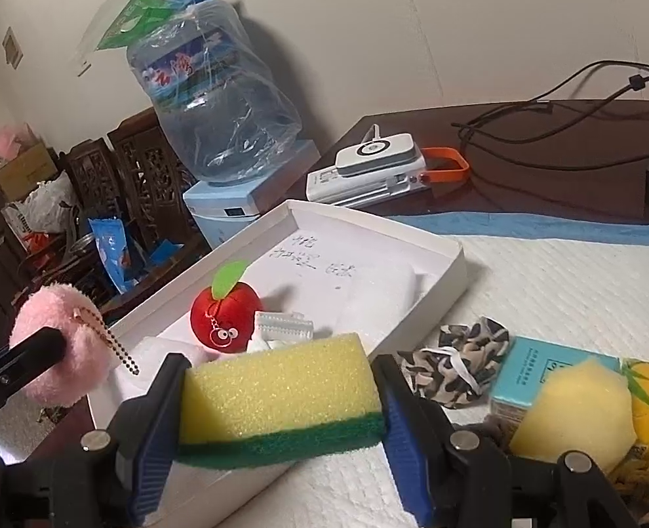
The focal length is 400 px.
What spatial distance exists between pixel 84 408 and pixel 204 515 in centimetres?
22.6

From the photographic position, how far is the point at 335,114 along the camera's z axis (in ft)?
2.882

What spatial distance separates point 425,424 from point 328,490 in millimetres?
177

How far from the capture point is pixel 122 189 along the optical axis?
151.2 cm

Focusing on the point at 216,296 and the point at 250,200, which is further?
the point at 250,200

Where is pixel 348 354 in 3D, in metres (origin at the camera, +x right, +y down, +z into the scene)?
(0.007, 0.025, 0.112)

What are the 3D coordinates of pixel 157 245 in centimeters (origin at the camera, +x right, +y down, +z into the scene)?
(-62.8, -6.8, 142.9)

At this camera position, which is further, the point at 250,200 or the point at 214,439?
the point at 250,200

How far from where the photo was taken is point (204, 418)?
96 millimetres

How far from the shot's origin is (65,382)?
17.0 cm

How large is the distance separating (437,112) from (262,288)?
1.559 feet

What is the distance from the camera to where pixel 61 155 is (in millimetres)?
1825

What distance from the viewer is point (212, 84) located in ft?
2.340

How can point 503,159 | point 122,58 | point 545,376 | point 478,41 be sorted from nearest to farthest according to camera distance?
point 545,376, point 503,159, point 478,41, point 122,58

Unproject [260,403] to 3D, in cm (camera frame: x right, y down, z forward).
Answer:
(-1.6, 3.7, 10.0)

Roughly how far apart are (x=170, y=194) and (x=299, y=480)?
1.203 meters

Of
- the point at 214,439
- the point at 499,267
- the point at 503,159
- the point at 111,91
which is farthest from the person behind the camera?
the point at 111,91

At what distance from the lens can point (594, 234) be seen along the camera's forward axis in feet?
1.007

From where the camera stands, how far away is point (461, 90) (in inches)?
26.92

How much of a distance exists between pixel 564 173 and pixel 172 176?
114.0 centimetres

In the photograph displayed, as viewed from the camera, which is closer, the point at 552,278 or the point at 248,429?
the point at 248,429

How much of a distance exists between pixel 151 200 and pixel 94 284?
0.420 meters

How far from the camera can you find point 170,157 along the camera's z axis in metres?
1.194
